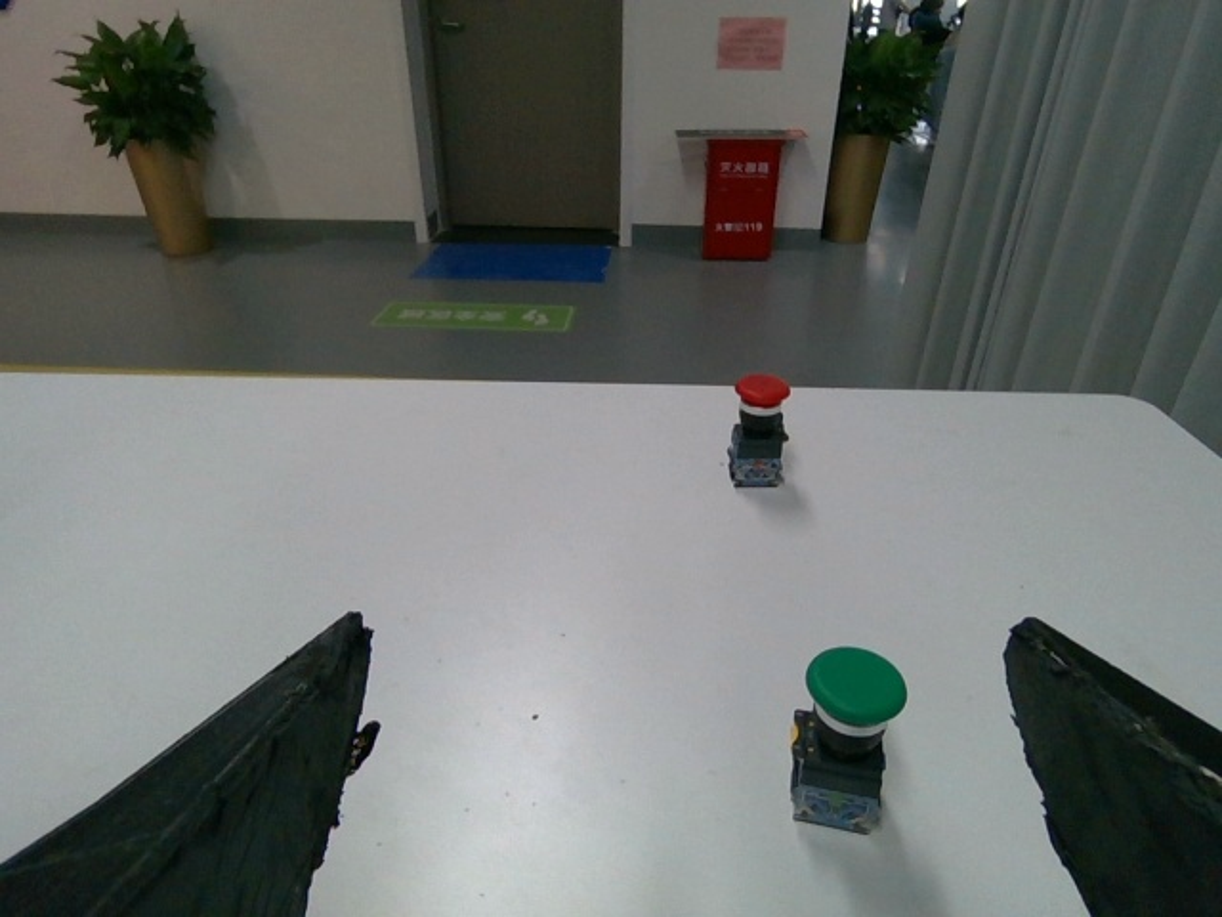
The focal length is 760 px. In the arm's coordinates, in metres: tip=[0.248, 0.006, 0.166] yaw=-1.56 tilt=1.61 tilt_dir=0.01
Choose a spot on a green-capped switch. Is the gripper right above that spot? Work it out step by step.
Green-capped switch: at (844, 734)
Where the gripper would land: below the image
Gap right in the image ≈ 0.073 m
Gap up in the image ≈ 0.125 m
Image right, in the arm's axes = (cos(yaw), sin(yaw)) = (cos(-1.56), sin(-1.56)) = (0.011, -1.000)
Image up, in the arm's axes = (-sin(yaw), cos(yaw)) = (1.000, 0.011)
Move = gap right × image right + gap up × image up = 0.073 × (0.011, -1.000) + 0.125 × (1.000, 0.011) = (0.126, -0.072) m
Target = tip + move = (0.248, 0.006) + (0.126, -0.072) = (0.374, -0.066) m
Length of the move = √(0.126² + (-0.072)²) = 0.145 m
Lined up (within 0.02 m)? 0.145 ≥ 0.02, so no
